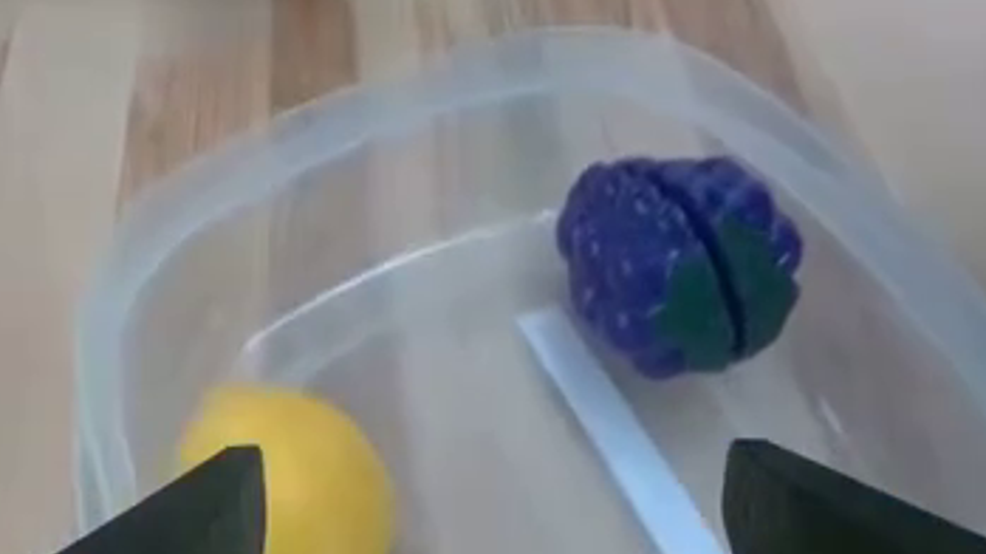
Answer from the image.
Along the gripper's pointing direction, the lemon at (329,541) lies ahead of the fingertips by 4.2cm.
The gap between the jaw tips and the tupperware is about 13.9cm.
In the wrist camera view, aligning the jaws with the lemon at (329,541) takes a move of 2.5cm to the left and 3.8cm down.
